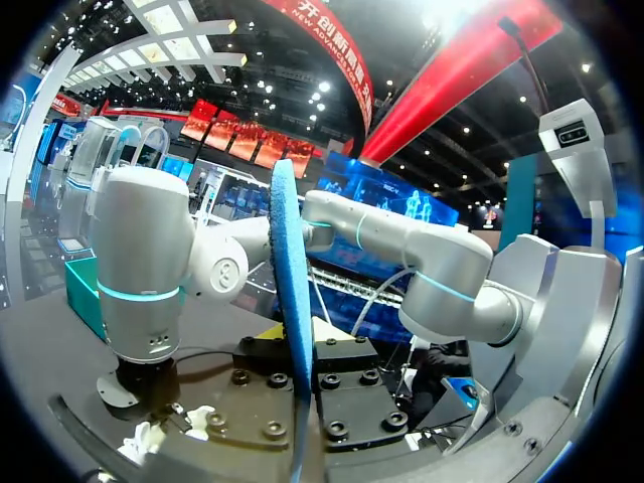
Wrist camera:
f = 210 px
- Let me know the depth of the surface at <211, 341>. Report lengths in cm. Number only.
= 60.3
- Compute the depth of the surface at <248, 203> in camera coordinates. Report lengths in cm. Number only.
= 603.5
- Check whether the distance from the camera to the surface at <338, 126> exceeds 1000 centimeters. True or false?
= False
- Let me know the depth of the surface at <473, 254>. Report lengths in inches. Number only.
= 9.6
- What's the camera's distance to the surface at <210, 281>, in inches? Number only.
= 8.8
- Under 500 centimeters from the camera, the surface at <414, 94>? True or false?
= True
